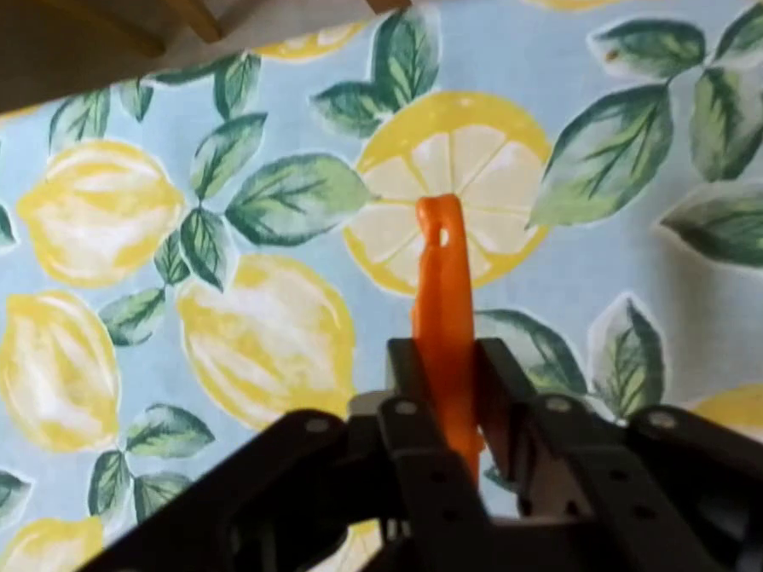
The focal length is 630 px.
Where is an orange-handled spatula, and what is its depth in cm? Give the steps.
Position in the image: (444, 316)
Edge pixels: (415, 341), (473, 337)
Apparent size = sqrt((473 - 415)^2 + (341 - 337)^2) = 58 px
True size ≈ 1.5 cm
Distance from the camera = focal length * true size / apparent size = 630 * 1.5 / 58 = 16.3 cm
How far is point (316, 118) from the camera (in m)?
0.249
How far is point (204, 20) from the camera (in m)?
1.135
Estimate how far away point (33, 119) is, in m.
0.304
